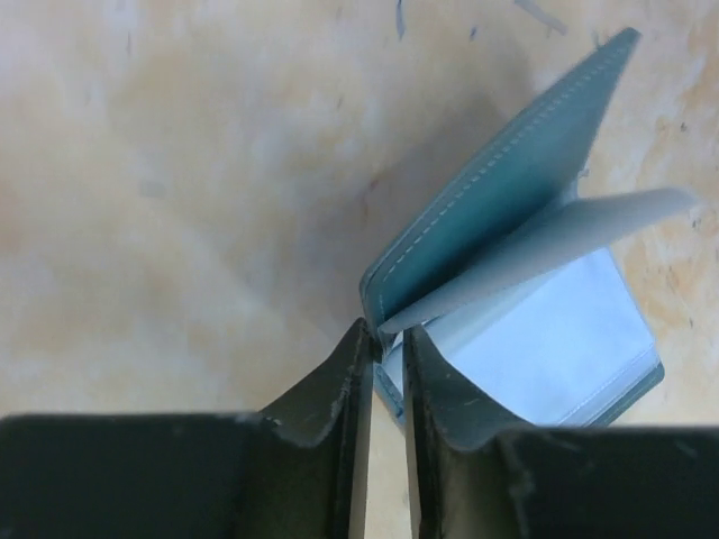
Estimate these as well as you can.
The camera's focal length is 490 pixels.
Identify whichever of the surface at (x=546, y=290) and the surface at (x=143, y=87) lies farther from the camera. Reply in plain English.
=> The surface at (x=546, y=290), it's more distant.
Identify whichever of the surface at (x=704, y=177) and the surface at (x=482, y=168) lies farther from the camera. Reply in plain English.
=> The surface at (x=704, y=177), it's more distant.
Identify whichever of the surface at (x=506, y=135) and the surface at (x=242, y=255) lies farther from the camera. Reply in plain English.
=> The surface at (x=242, y=255), it's more distant.
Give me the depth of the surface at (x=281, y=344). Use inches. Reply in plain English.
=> Estimated at 6.5 in.
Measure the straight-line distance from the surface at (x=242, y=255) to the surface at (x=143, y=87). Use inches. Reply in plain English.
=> About 2.3 in.
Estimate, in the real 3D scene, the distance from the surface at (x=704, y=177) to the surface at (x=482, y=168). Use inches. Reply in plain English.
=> It's about 5.8 in.
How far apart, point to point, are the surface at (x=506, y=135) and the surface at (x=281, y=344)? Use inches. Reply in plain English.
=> Around 3.9 in, point to point.
